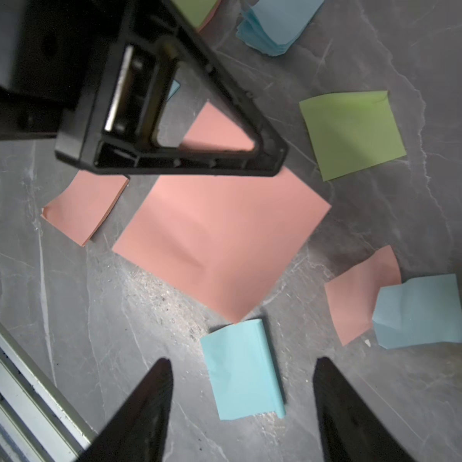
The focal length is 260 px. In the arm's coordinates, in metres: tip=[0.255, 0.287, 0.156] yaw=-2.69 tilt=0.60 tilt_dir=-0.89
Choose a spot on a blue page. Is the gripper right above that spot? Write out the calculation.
Blue page: at (245, 384)
Spot straight below the gripper: (260, 305)
Error right in the image ≈ -0.014 m
Error up in the image ≈ -0.064 m
Image right, in the arm's axes = (cos(yaw), sin(yaw)) = (cos(-2.69), sin(-2.69)) = (-0.900, -0.436)
Image up, in the arm's axes = (-sin(yaw), cos(yaw)) = (0.436, -0.900)
Move = error right × image right + error up × image up = -0.014 × (-0.900, -0.436) + (-0.064) × (0.436, -0.900) = (-0.015, 0.064) m
Goal = tip + move = (0.255, 0.287) + (-0.015, 0.064) = (0.240, 0.351) m
Length of the move = √((-0.015)² + 0.064²) = 0.066 m
Lined up (within 0.02 m)? 0.066 ≥ 0.02, so no
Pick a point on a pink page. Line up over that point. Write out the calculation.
Pink page: at (352, 291)
Spot straight below the gripper: (260, 305)
Error right in the image ≈ 0.075 m
Error up in the image ≈ 0.016 m
Image right, in the arm's axes = (cos(yaw), sin(yaw)) = (cos(-2.69), sin(-2.69)) = (-0.900, -0.436)
Image up, in the arm's axes = (-sin(yaw), cos(yaw)) = (0.436, -0.900)
Move = error right × image right + error up × image up = 0.075 × (-0.900, -0.436) + 0.016 × (0.436, -0.900) = (-0.061, -0.047) m
Goal = tip + move = (0.255, 0.287) + (-0.061, -0.047) = (0.194, 0.240) m
Length of the move = √((-0.061)² + (-0.047)²) = 0.077 m
Lined up before moving (within 0.02 m)? 0.077 ≥ 0.02, so no
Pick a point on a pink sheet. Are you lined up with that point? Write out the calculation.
Pink sheet: at (216, 233)
Spot straight below the gripper: (260, 305)
Error right in the image ≈ -0.013 m
Error up in the image ≈ 0.051 m
Image right, in the arm's axes = (cos(yaw), sin(yaw)) = (cos(-2.69), sin(-2.69)) = (-0.900, -0.436)
Image up, in the arm's axes = (-sin(yaw), cos(yaw)) = (0.436, -0.900)
Move = error right × image right + error up × image up = -0.013 × (-0.900, -0.436) + 0.051 × (0.436, -0.900) = (0.034, -0.040) m
Goal = tip + move = (0.255, 0.287) + (0.034, -0.040) = (0.289, 0.247) m
Length of the move = √(0.034² + (-0.040)²) = 0.052 m
Lined up (within 0.02 m)? 0.052 ≥ 0.02, so no
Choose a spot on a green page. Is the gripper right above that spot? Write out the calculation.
Green page: at (350, 121)
Spot straight below the gripper: (260, 305)
Error right in the image ≈ 0.082 m
Error up in the image ≈ 0.155 m
Image right, in the arm's axes = (cos(yaw), sin(yaw)) = (cos(-2.69), sin(-2.69)) = (-0.900, -0.436)
Image up, in the arm's axes = (-sin(yaw), cos(yaw)) = (0.436, -0.900)
Move = error right × image right + error up × image up = 0.082 × (-0.900, -0.436) + 0.155 × (0.436, -0.900) = (-0.006, -0.175) m
Goal = tip + move = (0.255, 0.287) + (-0.006, -0.175) = (0.249, 0.112) m
Length of the move = √((-0.006)² + (-0.175)²) = 0.175 m
Lined up (within 0.02 m)? 0.175 ≥ 0.02, so no
